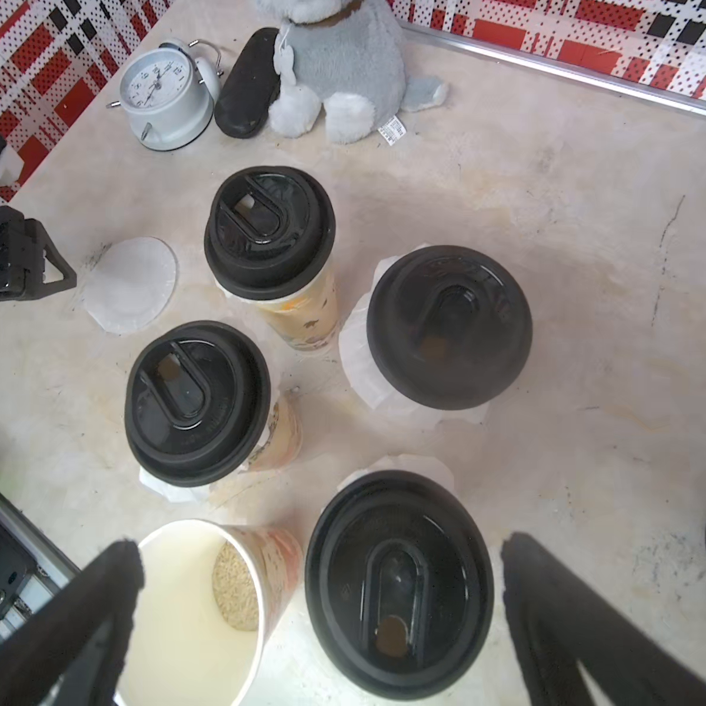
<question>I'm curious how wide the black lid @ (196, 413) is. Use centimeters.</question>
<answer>Around 8.0cm across.</answer>
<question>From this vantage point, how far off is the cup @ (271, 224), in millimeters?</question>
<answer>I'd say 252mm.</answer>
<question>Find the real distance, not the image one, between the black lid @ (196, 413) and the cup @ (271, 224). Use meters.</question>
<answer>Roughly 0.118m in a straight line.</answer>
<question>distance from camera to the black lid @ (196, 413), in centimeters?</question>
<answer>About 21.7cm from the camera.</answer>
